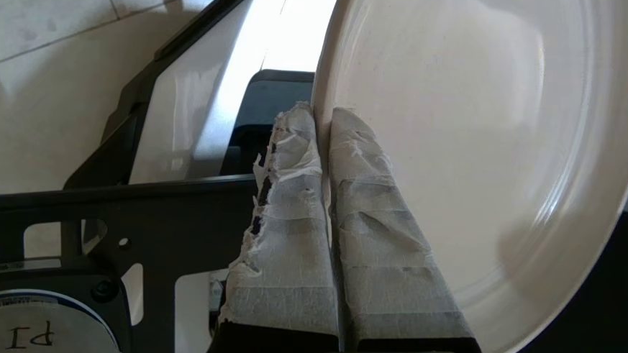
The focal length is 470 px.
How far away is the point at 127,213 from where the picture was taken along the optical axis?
0.702 feet

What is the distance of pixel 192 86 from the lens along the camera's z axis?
0.434 metres

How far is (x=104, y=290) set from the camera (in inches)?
8.11

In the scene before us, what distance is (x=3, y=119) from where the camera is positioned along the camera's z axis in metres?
0.541

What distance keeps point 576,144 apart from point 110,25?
54.8cm

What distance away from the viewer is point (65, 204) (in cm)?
20.2

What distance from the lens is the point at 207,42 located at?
1.423 ft

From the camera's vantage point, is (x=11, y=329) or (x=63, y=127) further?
(x=63, y=127)

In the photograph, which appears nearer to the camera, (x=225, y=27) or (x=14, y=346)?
(x=14, y=346)

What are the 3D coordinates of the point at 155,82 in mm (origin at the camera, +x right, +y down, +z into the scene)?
(-151, -90, 433)

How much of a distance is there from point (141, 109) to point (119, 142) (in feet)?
0.122

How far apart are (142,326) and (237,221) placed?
7.0 cm

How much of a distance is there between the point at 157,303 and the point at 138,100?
0.861ft

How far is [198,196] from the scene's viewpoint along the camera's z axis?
0.758ft

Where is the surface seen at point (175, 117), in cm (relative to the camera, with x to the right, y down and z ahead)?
(-13.2, -5.6, 43.4)

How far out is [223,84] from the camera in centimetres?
44.3

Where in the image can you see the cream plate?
[496,103]
